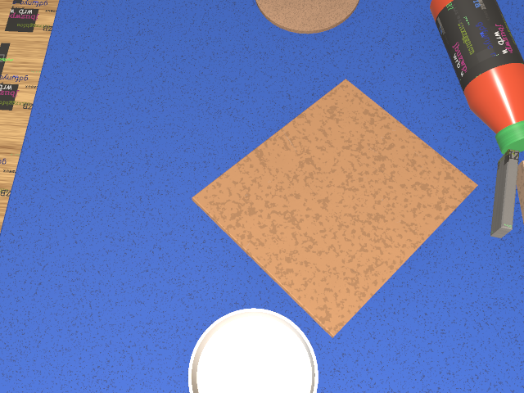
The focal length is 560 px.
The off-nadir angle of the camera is 20°.
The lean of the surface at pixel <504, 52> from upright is 82°.
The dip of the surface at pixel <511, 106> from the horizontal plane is 26°.
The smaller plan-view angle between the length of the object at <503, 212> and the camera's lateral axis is 77°.
